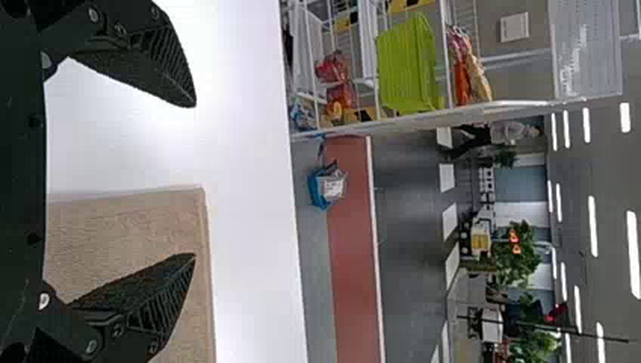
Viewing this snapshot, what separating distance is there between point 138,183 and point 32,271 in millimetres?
191

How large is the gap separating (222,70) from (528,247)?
9823 mm

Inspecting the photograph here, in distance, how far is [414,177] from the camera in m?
4.540

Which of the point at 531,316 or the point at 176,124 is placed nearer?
the point at 176,124

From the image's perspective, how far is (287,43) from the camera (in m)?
1.719

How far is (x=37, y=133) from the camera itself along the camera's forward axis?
0.098 meters

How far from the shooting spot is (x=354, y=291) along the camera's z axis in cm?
259.2

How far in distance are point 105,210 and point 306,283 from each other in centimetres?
183.2

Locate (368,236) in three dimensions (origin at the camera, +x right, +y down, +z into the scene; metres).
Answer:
(0.423, 0.505, 2.924)

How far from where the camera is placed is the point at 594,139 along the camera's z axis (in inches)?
248.26

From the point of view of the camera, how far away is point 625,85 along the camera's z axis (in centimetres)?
159.4

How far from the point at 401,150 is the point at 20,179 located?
4.102 metres

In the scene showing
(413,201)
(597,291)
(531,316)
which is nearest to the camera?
(413,201)

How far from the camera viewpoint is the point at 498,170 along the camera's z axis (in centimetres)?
1259.1

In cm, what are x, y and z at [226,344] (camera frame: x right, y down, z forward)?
(-10.1, 17.5, 34.8)

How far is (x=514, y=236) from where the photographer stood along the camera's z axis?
901.1 cm

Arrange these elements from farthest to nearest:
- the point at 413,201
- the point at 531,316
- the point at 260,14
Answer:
the point at 531,316 → the point at 413,201 → the point at 260,14

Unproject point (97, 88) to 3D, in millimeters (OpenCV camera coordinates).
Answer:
(-172, -71, 250)

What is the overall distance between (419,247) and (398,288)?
107.0 cm

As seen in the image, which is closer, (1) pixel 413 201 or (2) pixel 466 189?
(1) pixel 413 201

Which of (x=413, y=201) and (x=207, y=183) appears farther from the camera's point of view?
(x=413, y=201)

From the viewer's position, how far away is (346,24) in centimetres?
182.0

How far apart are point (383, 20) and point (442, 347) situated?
5.474 metres
